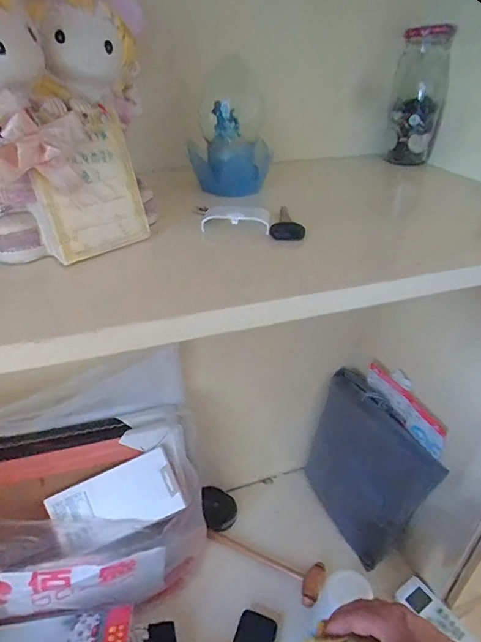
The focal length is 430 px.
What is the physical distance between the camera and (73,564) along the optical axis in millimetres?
559

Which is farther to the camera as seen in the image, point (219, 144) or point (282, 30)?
point (282, 30)

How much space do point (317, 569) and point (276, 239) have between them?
0.610 metres

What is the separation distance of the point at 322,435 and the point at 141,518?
33.1 centimetres

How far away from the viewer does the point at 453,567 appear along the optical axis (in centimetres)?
65.1

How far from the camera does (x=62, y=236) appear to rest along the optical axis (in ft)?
0.929

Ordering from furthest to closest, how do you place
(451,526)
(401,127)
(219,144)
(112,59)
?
(451,526) → (401,127) → (219,144) → (112,59)

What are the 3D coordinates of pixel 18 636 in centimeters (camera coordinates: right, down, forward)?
(-30.7, 43.4, 59.1)

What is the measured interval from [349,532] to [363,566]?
5.5cm

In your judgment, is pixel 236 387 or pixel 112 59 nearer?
pixel 112 59

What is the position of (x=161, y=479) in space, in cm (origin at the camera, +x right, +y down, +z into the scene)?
(-11.1, 22.3, 60.3)

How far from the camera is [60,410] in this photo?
0.592 meters

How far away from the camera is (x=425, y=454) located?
0.639 m

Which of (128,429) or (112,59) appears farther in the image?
(128,429)

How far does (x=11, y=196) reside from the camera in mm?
272

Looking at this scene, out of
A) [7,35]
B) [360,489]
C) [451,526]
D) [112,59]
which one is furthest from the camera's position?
[360,489]

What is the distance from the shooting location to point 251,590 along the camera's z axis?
0.700 m

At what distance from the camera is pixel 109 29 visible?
27.7cm

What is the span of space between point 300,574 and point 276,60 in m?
0.818

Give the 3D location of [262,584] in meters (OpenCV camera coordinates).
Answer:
(0.037, 0.432, 0.705)

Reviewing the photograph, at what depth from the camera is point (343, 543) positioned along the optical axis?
0.766 metres

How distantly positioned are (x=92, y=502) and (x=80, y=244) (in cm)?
44.6

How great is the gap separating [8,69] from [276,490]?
2.567ft
